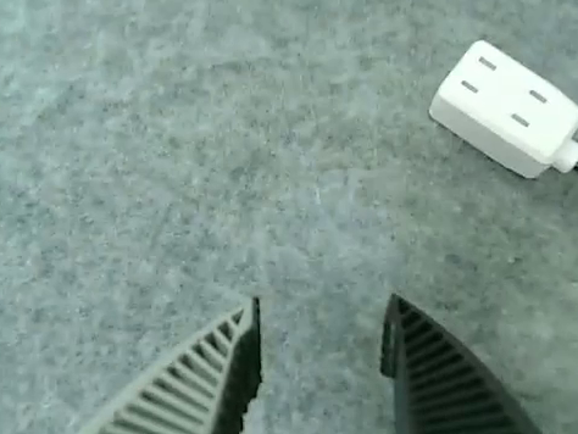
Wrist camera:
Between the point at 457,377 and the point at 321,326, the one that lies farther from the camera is the point at 321,326.
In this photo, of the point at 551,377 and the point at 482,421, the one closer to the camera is the point at 482,421.
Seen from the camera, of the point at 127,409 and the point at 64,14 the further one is the point at 64,14.
